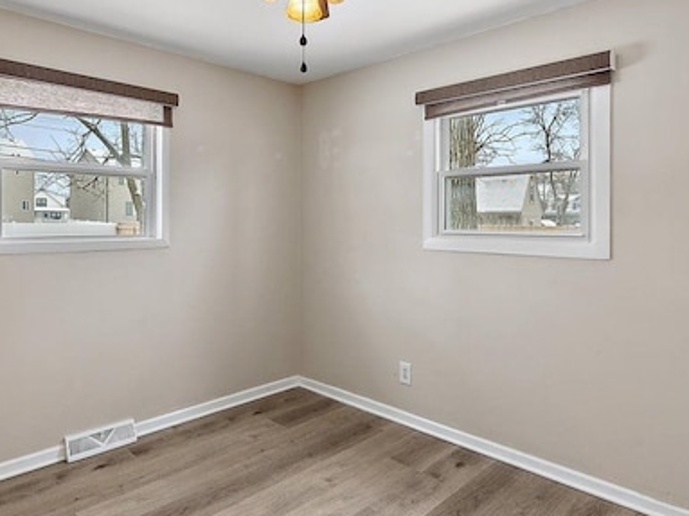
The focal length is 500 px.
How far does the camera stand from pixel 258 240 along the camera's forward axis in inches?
143

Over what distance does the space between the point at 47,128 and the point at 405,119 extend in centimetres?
208

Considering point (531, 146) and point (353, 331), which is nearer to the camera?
point (531, 146)

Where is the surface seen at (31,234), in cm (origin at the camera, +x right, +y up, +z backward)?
(-167, 13, -261)

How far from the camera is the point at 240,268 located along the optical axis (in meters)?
3.53

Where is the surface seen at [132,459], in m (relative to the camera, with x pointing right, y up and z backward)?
(-1.15, -1.08, -2.76)

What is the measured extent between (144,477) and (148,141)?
190cm

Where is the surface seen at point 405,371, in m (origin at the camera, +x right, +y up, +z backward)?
(0.38, -0.71, -3.26)

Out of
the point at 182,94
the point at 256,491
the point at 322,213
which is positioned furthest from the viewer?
the point at 322,213

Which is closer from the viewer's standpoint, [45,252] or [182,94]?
[45,252]

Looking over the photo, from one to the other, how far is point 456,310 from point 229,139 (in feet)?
6.16

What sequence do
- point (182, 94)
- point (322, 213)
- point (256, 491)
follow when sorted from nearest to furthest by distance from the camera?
point (256, 491) → point (182, 94) → point (322, 213)

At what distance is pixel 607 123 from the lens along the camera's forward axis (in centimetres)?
236

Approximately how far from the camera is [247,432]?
3107mm

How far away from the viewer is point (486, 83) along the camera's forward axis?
269 centimetres

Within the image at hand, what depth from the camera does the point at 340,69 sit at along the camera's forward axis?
343 centimetres

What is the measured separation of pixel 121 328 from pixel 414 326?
177 centimetres

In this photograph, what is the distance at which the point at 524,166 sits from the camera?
8.95 feet

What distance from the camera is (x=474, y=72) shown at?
281 cm

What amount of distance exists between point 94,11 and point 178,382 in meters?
2.21

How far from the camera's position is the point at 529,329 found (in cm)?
269

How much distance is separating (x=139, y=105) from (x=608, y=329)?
2797mm
